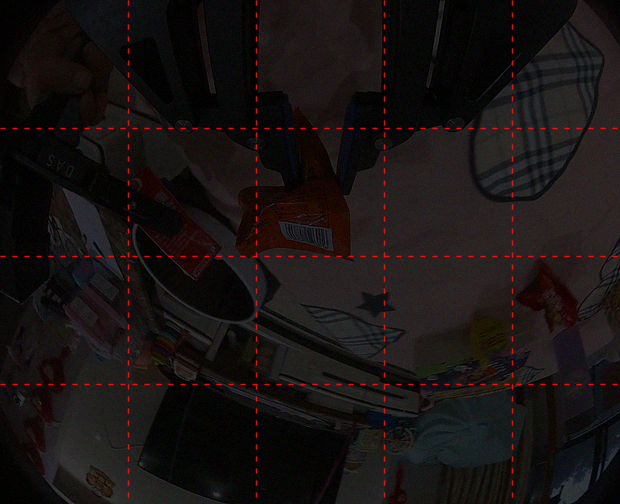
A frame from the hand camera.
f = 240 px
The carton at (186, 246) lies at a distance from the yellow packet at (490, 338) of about 31.1 cm.
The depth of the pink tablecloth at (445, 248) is 19.8 cm.
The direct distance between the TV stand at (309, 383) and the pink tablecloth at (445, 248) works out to 128.6 cm.
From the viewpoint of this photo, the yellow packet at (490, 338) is 20.9 cm away.
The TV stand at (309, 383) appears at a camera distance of 121.2 cm.
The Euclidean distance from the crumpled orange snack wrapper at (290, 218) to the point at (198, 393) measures 137.8 cm.
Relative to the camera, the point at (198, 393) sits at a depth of 101.0 cm.
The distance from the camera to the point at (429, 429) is 123.8 cm.
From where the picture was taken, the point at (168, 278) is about 32.6 cm away.
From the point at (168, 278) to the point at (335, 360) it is 127.5 cm.
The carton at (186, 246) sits 14.6 cm from the camera.
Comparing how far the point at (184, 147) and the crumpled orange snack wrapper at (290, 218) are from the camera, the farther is the point at (184, 147).
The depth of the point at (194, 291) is 34.9 cm.
